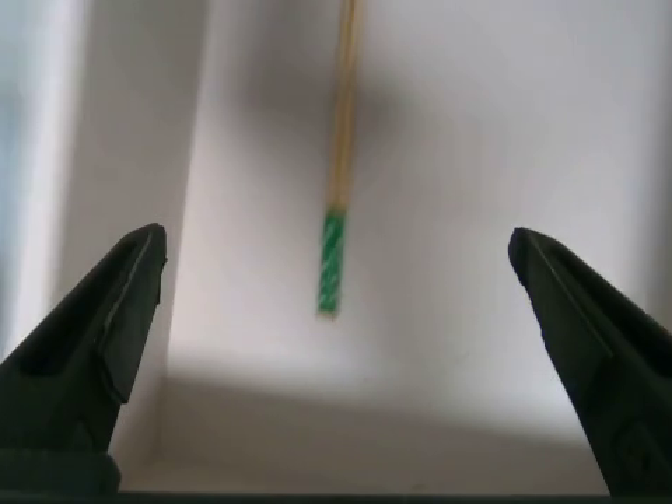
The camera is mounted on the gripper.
Say whether pixel <507, 406> is located less than 70 cm from the camera that shot this. Answer yes or no.
yes
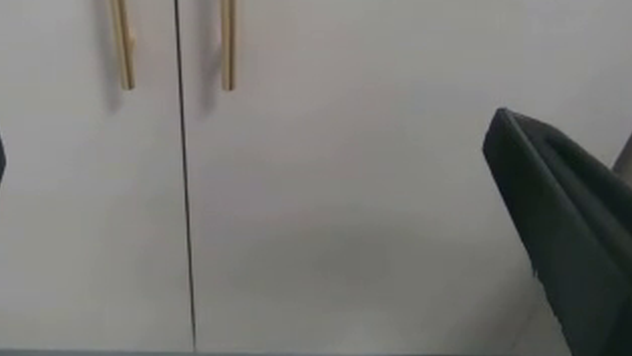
Say whether pixel <212, 236> is located less than 50 cm from the camera that shot this. Answer yes or no.
no
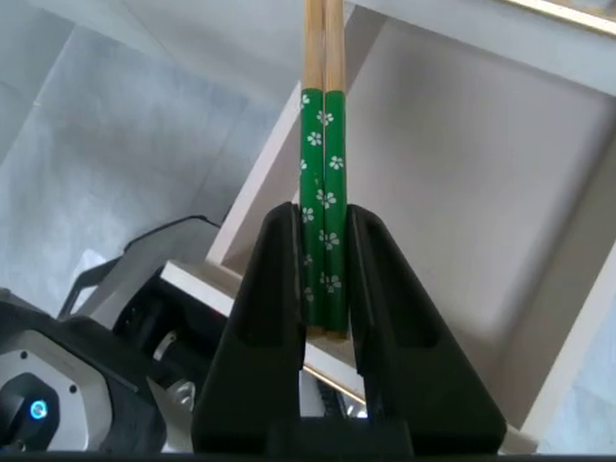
Say whether pixel <127, 117> is located less than 50 cm from the camera that shot this. Answer yes or no.
no
